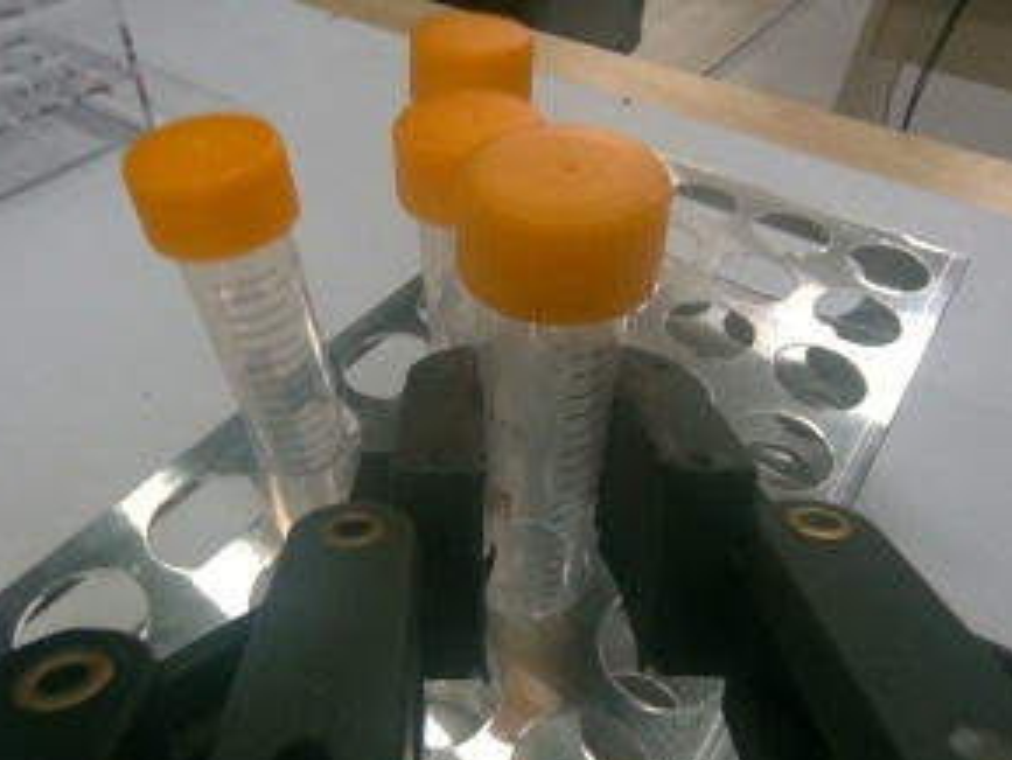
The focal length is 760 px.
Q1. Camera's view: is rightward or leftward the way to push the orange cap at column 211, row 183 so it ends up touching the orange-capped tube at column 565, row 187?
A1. rightward

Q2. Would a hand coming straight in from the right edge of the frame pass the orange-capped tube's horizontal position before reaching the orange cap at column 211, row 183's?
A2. yes

